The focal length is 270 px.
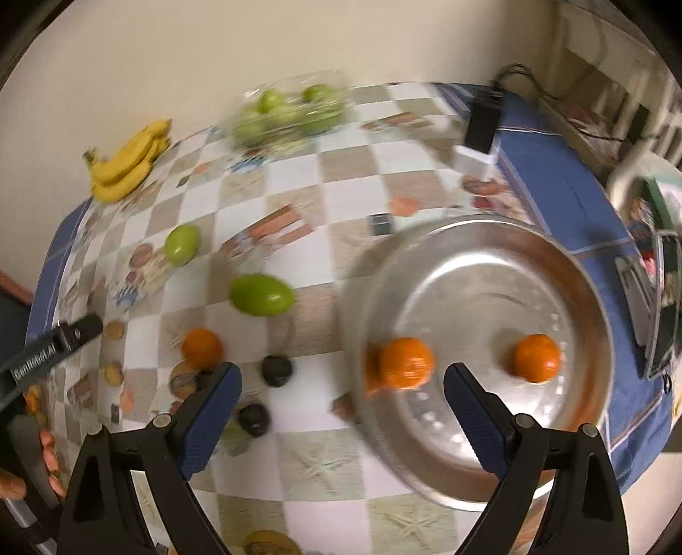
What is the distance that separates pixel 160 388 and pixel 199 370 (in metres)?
0.07

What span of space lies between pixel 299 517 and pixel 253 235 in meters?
0.27

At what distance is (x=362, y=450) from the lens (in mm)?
168

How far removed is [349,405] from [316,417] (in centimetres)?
2.8

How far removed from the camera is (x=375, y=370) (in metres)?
0.18

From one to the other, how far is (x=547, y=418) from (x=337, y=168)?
336 millimetres

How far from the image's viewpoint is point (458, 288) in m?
0.21

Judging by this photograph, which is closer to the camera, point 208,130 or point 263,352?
point 263,352

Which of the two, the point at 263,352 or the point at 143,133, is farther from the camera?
the point at 143,133

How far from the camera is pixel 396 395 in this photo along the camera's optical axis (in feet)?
0.59

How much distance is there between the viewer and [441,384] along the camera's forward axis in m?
0.18

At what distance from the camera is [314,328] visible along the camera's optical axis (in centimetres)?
21.7

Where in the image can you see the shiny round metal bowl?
(593, 306)

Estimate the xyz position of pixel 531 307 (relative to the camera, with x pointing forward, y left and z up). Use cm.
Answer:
(19.4, -17.2, -2.5)

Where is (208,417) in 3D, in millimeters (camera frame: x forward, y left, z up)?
(72, 45, -46)

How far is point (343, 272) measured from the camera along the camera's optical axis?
236 millimetres

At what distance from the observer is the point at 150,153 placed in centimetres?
37.3

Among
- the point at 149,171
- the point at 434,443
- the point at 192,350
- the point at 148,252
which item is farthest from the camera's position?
the point at 149,171
